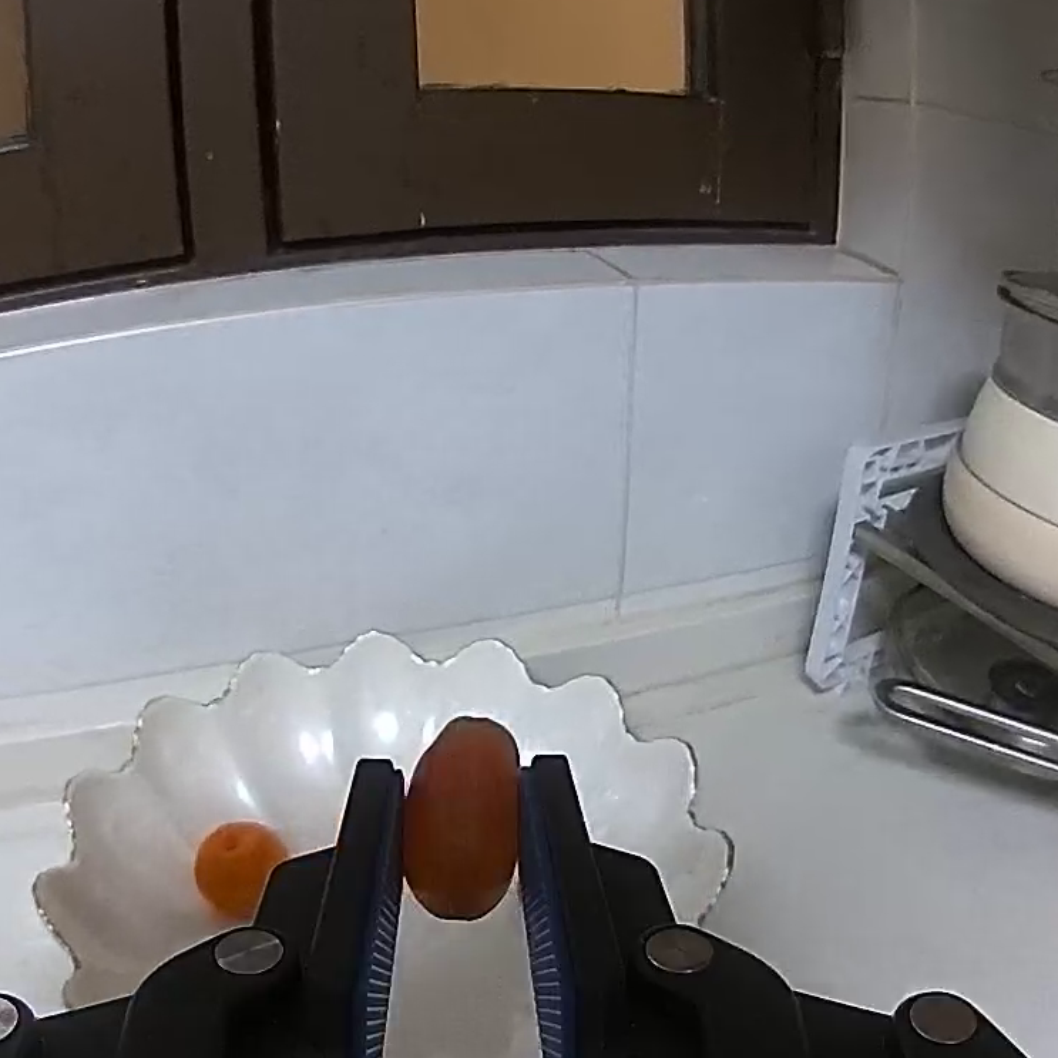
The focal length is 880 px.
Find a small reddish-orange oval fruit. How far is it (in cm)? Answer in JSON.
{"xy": [459, 825], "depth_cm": 11.3}
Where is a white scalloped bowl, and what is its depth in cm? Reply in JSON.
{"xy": [276, 748], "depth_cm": 44.2}
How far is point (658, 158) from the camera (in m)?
0.472
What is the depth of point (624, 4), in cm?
43.8
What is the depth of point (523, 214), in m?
0.466
